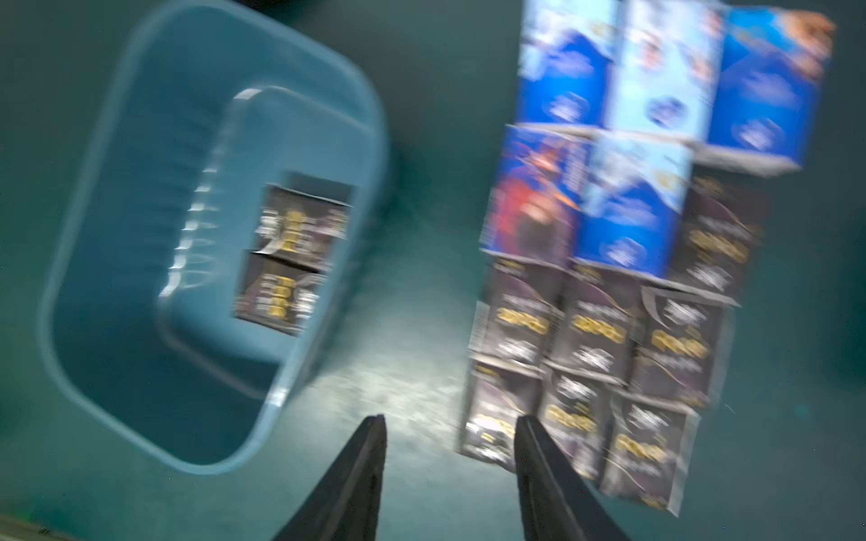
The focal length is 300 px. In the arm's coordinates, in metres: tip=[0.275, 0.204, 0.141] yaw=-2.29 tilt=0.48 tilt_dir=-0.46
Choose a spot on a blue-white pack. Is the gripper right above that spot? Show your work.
Blue-white pack: pixel (566, 36)
Spot straight below the gripper: (459, 341)
Gap right in the image ≈ 0.065 m
Gap up in the image ≈ 0.182 m
Image right, in the arm's axes = (cos(yaw), sin(yaw)) = (cos(-2.29), sin(-2.29)) = (-0.659, -0.752)
Image up, in the arm's axes = (-sin(yaw), cos(yaw)) = (0.752, -0.659)
Move = gap right · image right + gap up · image up = 0.065 · (-0.659, -0.752) + 0.182 · (0.752, -0.659) = (0.094, -0.169) m
Target = tip + move = (0.275, 0.204) + (0.094, -0.169) = (0.369, 0.035) m
Distance to move = √(0.094² + (-0.169)²) = 0.193 m
Lined up (within 0.02 m)? 0.193 ≥ 0.02, so no
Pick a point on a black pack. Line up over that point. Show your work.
Black pack: pixel (681, 354)
Spot straight below the gripper: (459, 341)
Gap right in the image ≈ 0.139 m
Gap up in the image ≈ 0.002 m
Image right, in the arm's axes = (cos(yaw), sin(yaw)) = (cos(-2.29), sin(-2.29)) = (-0.659, -0.752)
Image up, in the arm's axes = (-sin(yaw), cos(yaw)) = (0.752, -0.659)
Move = gap right · image right + gap up · image up = 0.139 · (-0.659, -0.752) + 0.002 · (0.752, -0.659) = (-0.090, -0.106) m
Target = tip + move = (0.275, 0.204) + (-0.090, -0.106) = (0.185, 0.098) m
Distance to move = √((-0.090)² + (-0.106)²) = 0.139 m
Lined up before the move (within 0.02 m)? 0.139 ≥ 0.02, so no
